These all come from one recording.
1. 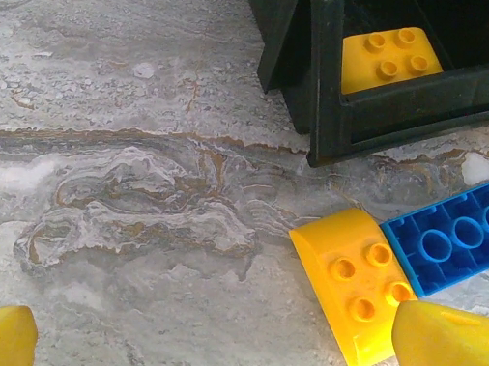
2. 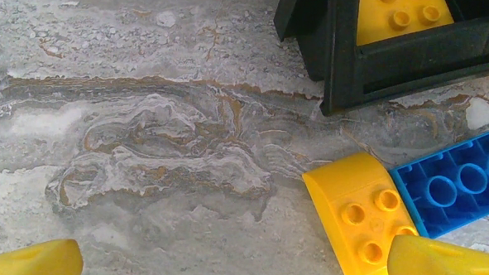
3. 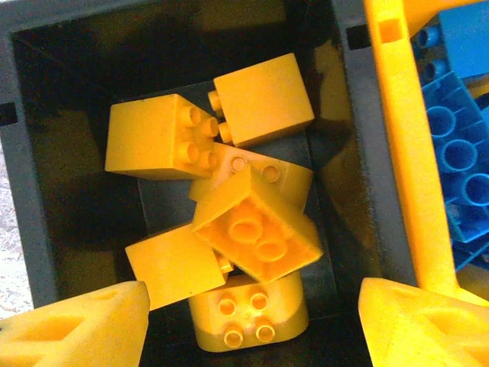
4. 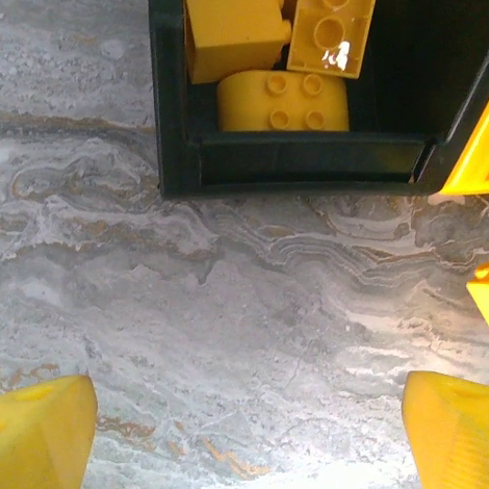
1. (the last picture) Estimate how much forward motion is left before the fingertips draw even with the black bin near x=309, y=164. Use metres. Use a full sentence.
The along-axis distance from the fingertips to the black bin near x=309, y=164 works out to 0.087 m.
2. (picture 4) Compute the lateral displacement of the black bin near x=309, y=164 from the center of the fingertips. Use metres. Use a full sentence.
The sideways correction needed to align the end effector with the black bin near x=309, y=164 is 0.024 m right.
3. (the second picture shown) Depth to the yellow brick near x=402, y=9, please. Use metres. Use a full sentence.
From the lens, the yellow brick near x=402, y=9 is about 0.162 m away.
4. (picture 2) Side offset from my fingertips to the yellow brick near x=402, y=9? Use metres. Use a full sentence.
Taken left-right from the claw, the yellow brick near x=402, y=9 is located 0.085 m right.
